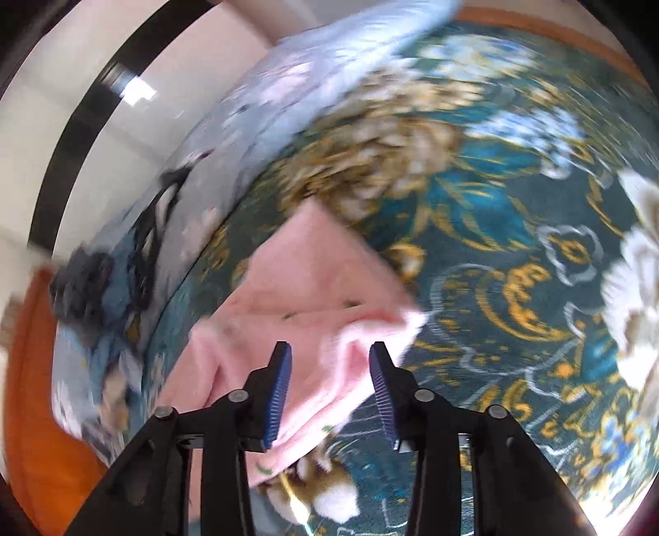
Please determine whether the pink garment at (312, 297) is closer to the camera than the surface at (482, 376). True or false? false
